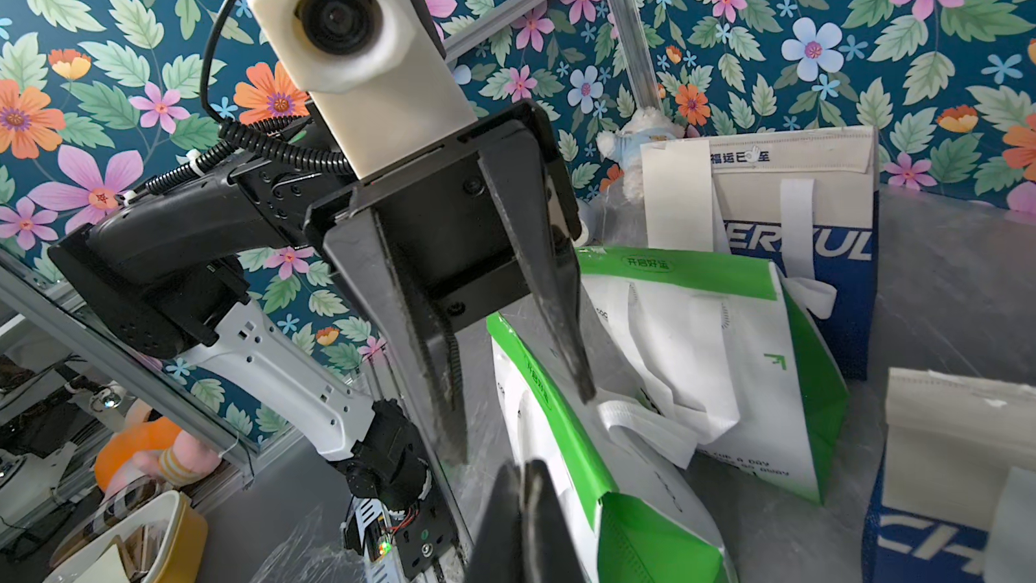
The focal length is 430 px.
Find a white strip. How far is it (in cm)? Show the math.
Position in the image: (674, 161)
Opposite edges: (645, 199), (711, 195)
Size in pixels = √((711 - 645)² + (199 - 195)²) = 66 px
True size ≈ 6.4 cm
Depth = focal length × true size / size in pixels = 430 × 6.4 / 66 = 41.7 cm
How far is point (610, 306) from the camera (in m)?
0.387
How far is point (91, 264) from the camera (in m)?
0.327
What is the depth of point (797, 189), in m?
0.377
